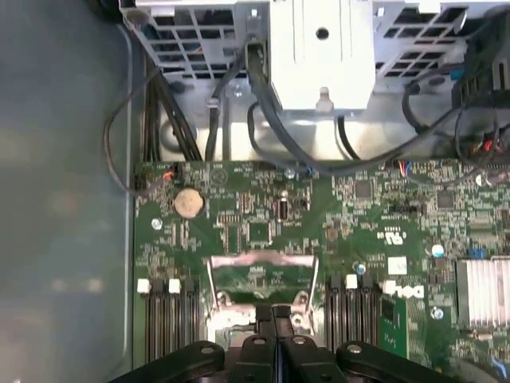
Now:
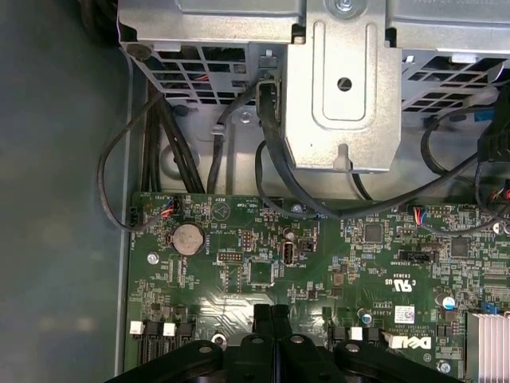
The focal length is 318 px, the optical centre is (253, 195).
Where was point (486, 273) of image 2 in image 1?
[472, 223]
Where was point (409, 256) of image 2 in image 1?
[398, 209]
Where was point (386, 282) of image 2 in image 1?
[378, 235]
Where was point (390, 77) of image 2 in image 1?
[363, 25]
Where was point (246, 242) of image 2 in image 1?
[244, 205]
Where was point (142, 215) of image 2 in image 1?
[145, 183]
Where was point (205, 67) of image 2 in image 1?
[198, 34]
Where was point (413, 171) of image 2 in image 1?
[397, 132]
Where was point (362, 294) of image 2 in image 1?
[356, 248]
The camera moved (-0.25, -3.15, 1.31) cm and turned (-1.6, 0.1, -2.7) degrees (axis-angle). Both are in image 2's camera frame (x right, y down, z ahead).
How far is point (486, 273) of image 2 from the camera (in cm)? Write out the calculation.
In image 1: (472, 223)
Lens distortion: small
Without the rotation = (472, 223) rotated by (1.6, -0.1, 2.7) degrees = (469, 224)
Parallax in y = 224 - 273 = -49 px
Pixels from centre = 224 - 195 = 29 px
Depth = (focal length · move down - pixels from centre · move ahead) / parallax = (318 · (-3.15) - 29 · 1.31) / (-49) = (-1001.7 - 37.99) / (-49) = -1039.69 / (-49) = 21.2 cm
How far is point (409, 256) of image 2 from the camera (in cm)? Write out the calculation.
In image 1: (398, 209)
Lens distortion: small
Without the rotation = (398, 209) rotated by (1.6, -0.1, 2.7) degrees = (397, 207)
Parallax in y = 207 - 256 = -49 px
Pixels from centre = 207 - 195 = 12 px
Depth = (focal length · move down - pixels from centre · move ahead) / parallax = (318 · (-3.15) - 12 · 1.31) / (-49) = (-1001.7 - 15.72) / (-49) = -1017.42 / (-49) = 20.8 cm
